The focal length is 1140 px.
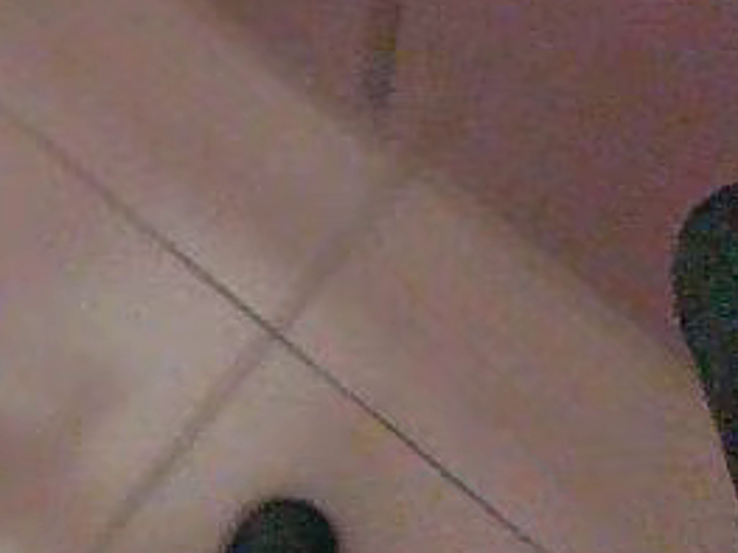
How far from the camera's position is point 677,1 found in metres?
0.34

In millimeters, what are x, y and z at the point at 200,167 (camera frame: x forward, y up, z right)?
(699, 68, -106)

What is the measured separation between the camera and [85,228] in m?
0.69

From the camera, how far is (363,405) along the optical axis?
0.70 m

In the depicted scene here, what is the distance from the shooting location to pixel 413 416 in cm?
69.8

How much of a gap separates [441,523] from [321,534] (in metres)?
0.07

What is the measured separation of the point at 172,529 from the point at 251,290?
0.15 meters

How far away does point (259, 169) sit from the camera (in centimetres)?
69.9

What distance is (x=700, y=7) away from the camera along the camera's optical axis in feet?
1.11

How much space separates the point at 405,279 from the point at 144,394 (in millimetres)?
173

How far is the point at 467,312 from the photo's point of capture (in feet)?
2.29

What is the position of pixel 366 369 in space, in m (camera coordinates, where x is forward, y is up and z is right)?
(0.700, -0.056, -0.003)

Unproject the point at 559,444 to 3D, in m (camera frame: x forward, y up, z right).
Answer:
(0.684, -0.096, 0.108)

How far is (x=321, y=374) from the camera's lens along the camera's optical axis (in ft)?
2.31

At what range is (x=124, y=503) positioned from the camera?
669mm
